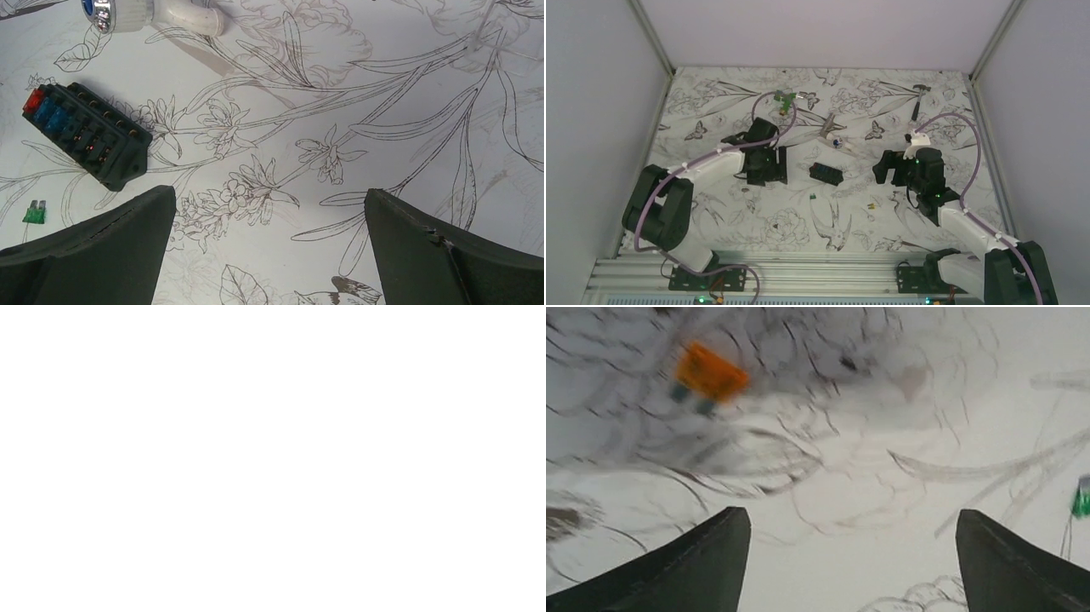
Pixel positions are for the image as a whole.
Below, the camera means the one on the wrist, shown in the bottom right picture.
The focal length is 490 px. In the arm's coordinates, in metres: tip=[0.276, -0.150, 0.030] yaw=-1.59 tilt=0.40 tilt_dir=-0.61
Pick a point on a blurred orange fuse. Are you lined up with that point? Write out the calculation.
Blurred orange fuse: at (710, 374)
Spot straight below the gripper: (821, 473)
Error right in the image ≈ -0.031 m
Error up in the image ≈ 0.040 m
Image right, in the arm's axes = (cos(yaw), sin(yaw)) = (cos(-1.59), sin(-1.59)) = (-0.019, -1.000)
Image up, in the arm's axes = (-sin(yaw), cos(yaw)) = (1.000, -0.019)
Move = error right × image right + error up × image up = -0.031 × (-0.019, -1.000) + 0.040 × (1.000, -0.019) = (0.041, 0.030) m
Goal = tip + move = (0.276, -0.150) + (0.041, 0.030) = (0.317, -0.120) m
Length of the move = √(0.041² + 0.030²) = 0.051 m
Lined up (within 0.02 m)? 0.051 ≥ 0.02, so no
